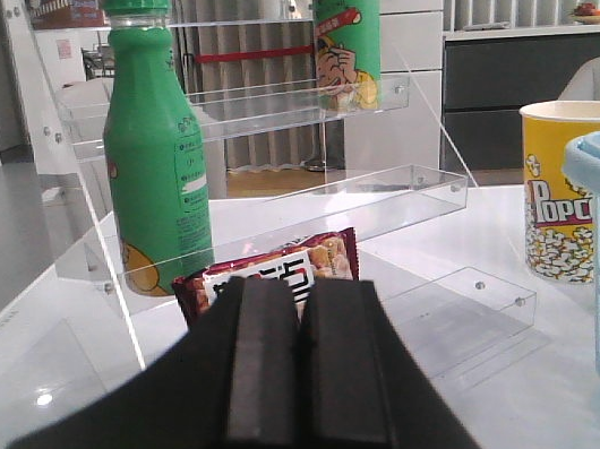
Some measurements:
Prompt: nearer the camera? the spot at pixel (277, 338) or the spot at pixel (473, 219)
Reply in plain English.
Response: The spot at pixel (277, 338) is closest.

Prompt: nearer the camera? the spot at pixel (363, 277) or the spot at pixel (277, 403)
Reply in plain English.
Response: The spot at pixel (277, 403) is closest.

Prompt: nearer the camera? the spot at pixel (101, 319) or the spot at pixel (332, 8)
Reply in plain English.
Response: The spot at pixel (332, 8) is closest.

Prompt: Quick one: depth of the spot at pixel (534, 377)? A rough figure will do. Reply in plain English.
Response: 44 cm from the camera.

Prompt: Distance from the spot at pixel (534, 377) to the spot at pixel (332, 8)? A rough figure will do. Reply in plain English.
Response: Just about 36 cm.

